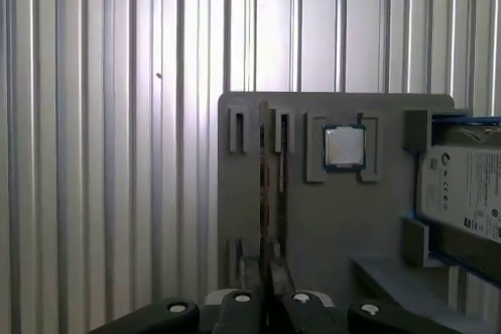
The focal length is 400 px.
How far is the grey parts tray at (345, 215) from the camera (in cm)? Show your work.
Physical span ≈ 17.5 cm
Opposite edges: (334, 299), (336, 94)
Span in the image = sqrt((336 - 334)^2 + (299 - 94)^2) = 205 px
Depth = focal length * physical span / span in the image = 400 * 17.5 / 205 = 34.1 cm
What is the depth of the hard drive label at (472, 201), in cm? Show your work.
Physical span ≈ 5.7 cm
Opposite edges: (470, 232), (477, 149)
Span in the image = sqrt((477 - 470)^2 + (232 - 149)^2) = 83 px
Depth = focal length * physical span / span in the image = 400 * 5.7 / 83 = 27.5 cm
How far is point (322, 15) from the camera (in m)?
0.337
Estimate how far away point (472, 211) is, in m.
0.267
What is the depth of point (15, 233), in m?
0.335
